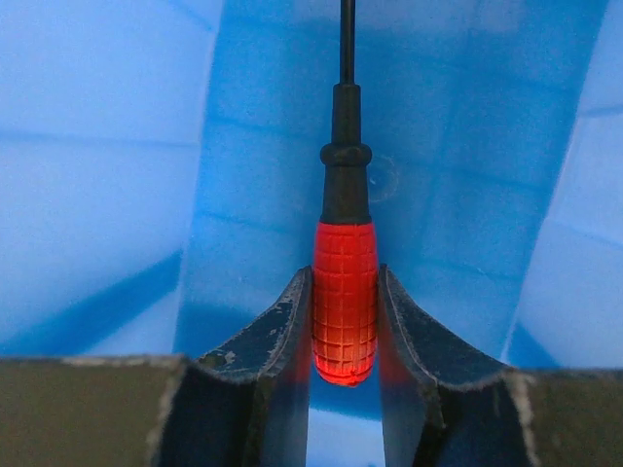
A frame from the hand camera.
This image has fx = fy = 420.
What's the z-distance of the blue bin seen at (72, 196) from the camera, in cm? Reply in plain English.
The estimated depth of the blue bin seen at (72, 196) from the camera is 9 cm.
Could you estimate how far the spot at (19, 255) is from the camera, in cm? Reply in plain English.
From the lens, the spot at (19, 255) is about 8 cm away.
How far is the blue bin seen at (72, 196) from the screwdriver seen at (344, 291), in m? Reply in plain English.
The segment joining the blue bin seen at (72, 196) and the screwdriver seen at (344, 291) has a length of 0.07 m.
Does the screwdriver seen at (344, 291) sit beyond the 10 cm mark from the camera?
Yes
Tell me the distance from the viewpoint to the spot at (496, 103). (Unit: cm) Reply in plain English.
In this image, the depth of the spot at (496, 103) is roughly 14 cm.
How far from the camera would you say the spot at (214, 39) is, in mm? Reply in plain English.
From where the picture was taken, the spot at (214, 39) is about 145 mm away.
